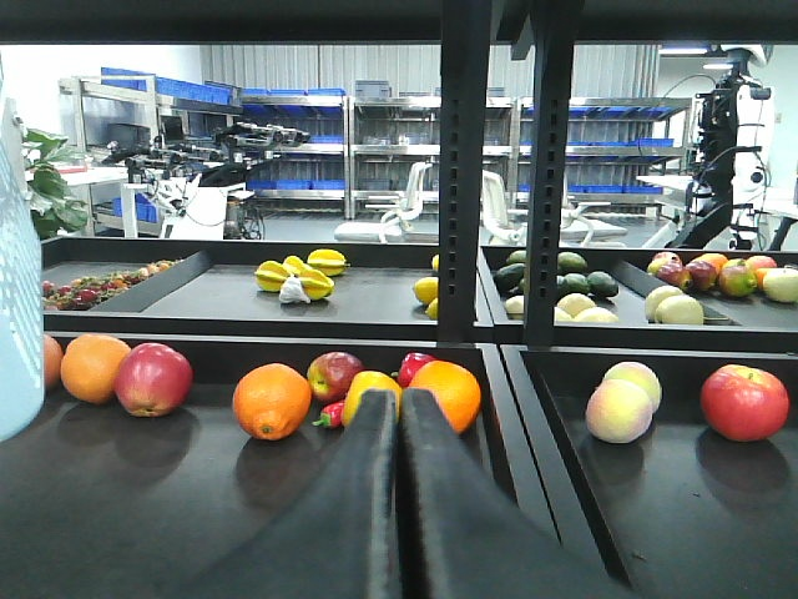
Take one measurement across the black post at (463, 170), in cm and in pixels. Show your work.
Actual span ≈ 5.6 cm
Edge pixels: (440, 170), (480, 171)
Span in the image = sqrt((480 - 440)^2 + (171 - 170)^2) = 40 px
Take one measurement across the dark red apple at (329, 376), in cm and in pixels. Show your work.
Actual span ≈ 7.4 cm
Edge pixels: (315, 398), (346, 351)
Span in the image = sqrt((346 - 315)^2 + (398 - 351)^2) = 56 px
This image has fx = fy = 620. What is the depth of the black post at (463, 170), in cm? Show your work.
Distance = focal length * actual span / span in the image = 620 * 5.6 / 40 = 86.8 cm
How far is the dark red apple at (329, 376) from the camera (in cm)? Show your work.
Distance = focal length * actual span / span in the image = 620 * 7.4 / 56 = 81.9 cm
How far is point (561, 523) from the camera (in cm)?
49.4
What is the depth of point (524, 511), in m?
0.512
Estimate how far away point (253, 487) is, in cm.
65.2
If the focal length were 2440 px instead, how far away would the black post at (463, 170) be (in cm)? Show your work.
Distance = focal length * actual span / span in the image = 2440 * 5.6 / 40 = 341.6 cm
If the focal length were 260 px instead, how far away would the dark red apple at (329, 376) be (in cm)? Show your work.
Distance = focal length * actual span / span in the image = 260 * 7.4 / 56 = 34.4 cm
